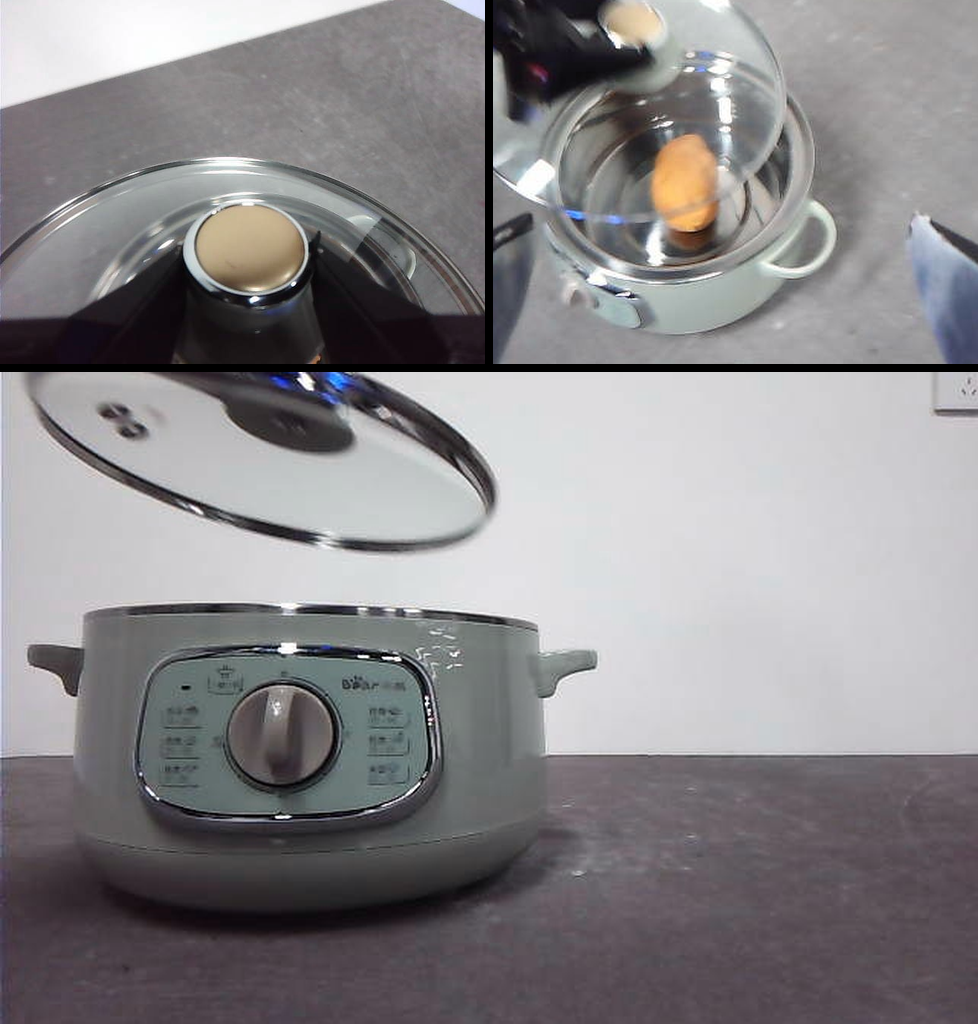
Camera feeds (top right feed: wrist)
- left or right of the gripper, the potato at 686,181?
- Left.
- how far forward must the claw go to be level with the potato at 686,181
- About 0.329 metres.
